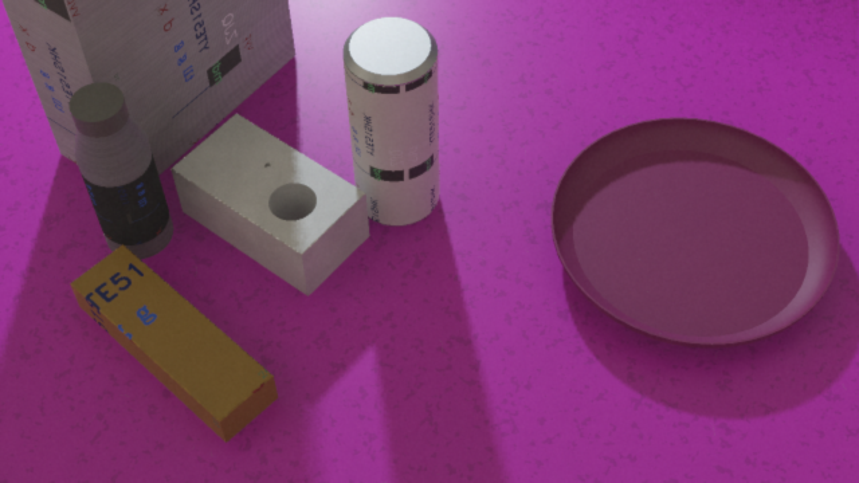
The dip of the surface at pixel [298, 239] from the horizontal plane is 0°.
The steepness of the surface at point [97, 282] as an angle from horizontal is 0°.
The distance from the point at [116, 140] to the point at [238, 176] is 85 mm.
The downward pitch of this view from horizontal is 53°.
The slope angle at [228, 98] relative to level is 90°.
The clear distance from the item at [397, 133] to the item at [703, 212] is 72 mm.
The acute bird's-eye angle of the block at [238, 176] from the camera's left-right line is 38°.
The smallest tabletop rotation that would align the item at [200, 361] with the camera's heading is 46°.
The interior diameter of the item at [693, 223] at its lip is 171 mm.
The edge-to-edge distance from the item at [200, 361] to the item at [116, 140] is 7 mm.
